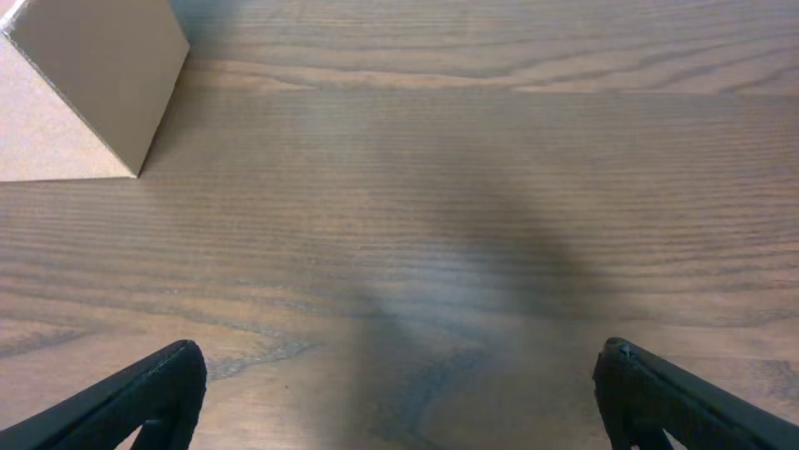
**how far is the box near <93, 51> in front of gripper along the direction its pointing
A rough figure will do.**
Looks like 6 inches.

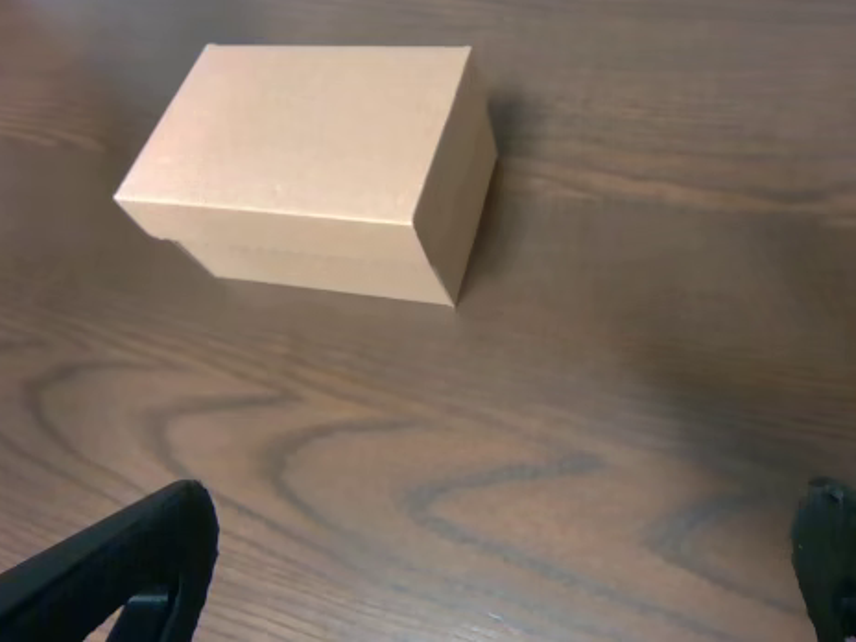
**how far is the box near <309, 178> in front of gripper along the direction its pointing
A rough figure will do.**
Looks like 10 inches.

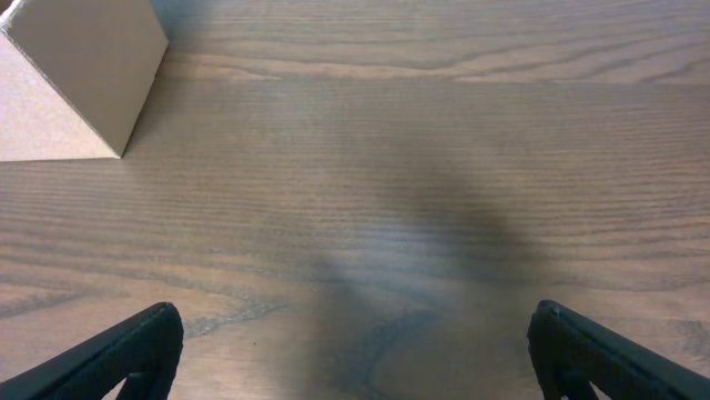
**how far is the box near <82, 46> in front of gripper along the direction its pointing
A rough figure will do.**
Looks like 6 inches.

